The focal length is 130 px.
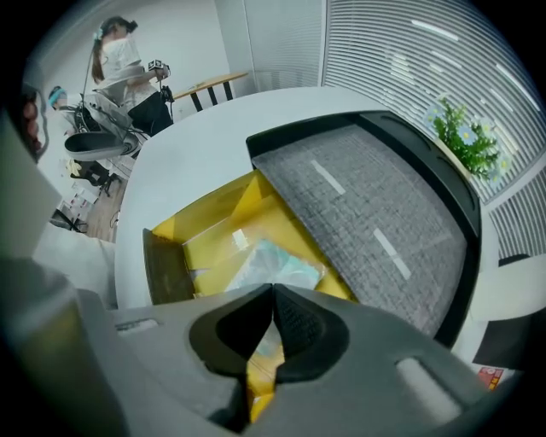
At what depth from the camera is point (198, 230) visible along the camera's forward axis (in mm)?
135

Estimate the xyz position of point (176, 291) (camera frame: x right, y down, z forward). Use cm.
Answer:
(-9.2, 6.7, 9.3)

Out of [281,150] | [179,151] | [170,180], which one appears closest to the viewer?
[281,150]

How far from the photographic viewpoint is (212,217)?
0.430ft

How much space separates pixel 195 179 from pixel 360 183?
0.223 m

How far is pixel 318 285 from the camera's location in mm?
111

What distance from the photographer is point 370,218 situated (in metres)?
0.075

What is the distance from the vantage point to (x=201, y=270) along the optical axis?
12.3 cm

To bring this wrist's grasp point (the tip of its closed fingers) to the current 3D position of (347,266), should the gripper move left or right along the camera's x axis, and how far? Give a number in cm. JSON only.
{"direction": "right", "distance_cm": 4.7}

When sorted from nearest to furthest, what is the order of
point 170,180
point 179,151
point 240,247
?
1. point 240,247
2. point 170,180
3. point 179,151

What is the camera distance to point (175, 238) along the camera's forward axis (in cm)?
12.3

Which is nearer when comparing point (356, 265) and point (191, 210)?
point (356, 265)

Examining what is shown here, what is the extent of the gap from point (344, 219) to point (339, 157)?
0.063m

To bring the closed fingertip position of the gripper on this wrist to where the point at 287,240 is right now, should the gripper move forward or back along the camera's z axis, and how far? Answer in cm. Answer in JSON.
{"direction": "forward", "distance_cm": 2.6}

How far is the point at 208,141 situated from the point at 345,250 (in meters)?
0.316

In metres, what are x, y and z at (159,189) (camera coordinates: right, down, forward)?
(-0.214, -0.057, 0.188)

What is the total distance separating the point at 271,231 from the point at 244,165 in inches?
4.79

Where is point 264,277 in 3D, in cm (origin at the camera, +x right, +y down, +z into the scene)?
(-0.9, 5.4, 11.4)

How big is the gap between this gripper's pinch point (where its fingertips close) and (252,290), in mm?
18

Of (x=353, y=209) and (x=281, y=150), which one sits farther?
(x=281, y=150)

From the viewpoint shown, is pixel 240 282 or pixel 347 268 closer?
pixel 347 268

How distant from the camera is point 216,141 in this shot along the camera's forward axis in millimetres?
235

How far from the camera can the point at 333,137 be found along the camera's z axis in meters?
0.115

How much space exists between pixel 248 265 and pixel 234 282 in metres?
0.023

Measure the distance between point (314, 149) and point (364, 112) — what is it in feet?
0.377

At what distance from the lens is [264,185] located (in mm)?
136

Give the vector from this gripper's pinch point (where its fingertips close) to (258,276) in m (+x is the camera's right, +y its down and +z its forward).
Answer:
(-0.008, 0.001, 0.008)
